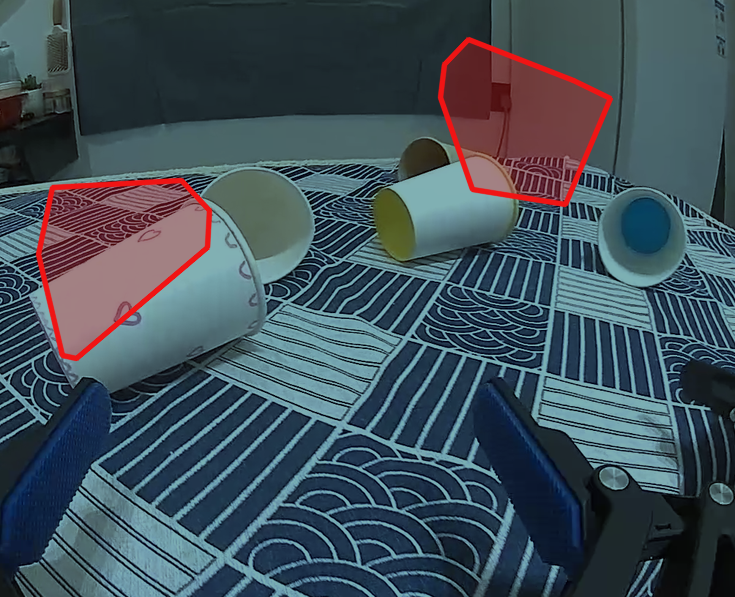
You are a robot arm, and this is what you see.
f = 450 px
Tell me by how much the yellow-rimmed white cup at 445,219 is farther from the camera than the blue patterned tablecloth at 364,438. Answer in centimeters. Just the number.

13.0

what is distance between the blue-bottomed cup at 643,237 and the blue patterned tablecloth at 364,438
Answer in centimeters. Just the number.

33.5

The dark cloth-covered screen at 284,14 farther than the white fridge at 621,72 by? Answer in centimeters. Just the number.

14.5

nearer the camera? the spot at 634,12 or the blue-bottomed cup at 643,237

blue-bottomed cup at 643,237

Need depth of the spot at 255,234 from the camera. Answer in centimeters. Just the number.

28.6

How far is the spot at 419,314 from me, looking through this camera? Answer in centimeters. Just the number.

25.9

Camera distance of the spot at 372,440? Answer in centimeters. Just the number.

17.2

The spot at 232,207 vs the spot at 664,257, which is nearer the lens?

spot at 232,207

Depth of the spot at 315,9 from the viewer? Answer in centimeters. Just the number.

96.3

